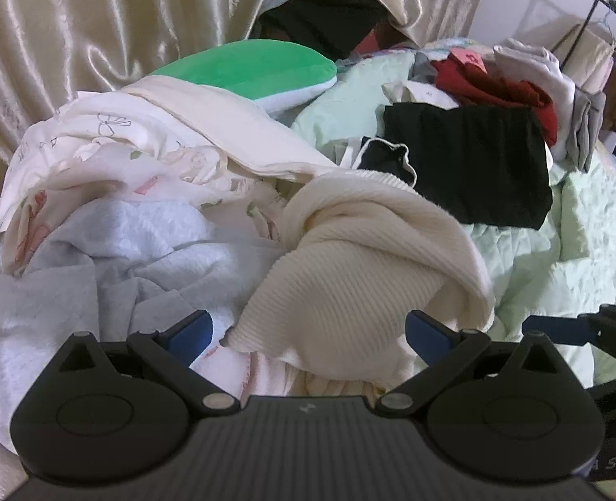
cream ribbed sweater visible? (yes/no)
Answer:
yes
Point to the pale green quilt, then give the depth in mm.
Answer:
(547, 251), 395 millimetres
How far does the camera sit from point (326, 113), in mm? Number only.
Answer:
417
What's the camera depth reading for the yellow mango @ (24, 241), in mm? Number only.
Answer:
not visible
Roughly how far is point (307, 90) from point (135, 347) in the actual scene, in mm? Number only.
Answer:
431
